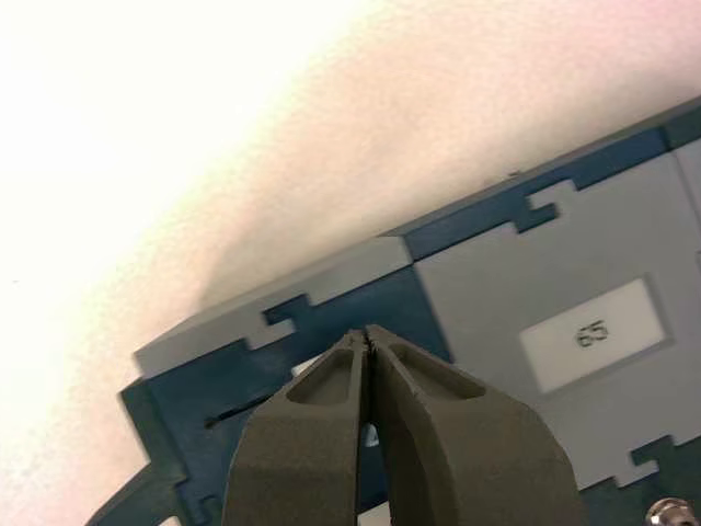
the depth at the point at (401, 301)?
16 cm
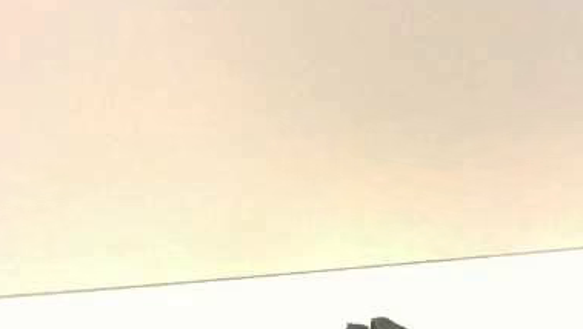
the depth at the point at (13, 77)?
59 cm
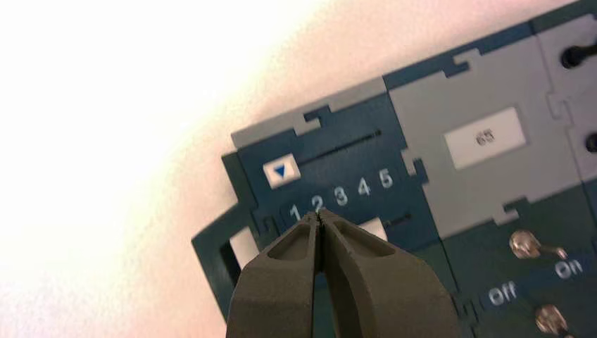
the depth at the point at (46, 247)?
27 cm
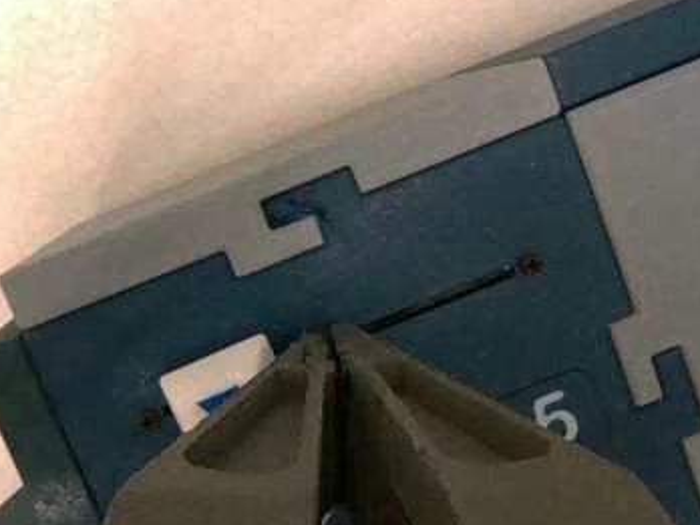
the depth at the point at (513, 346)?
16 cm
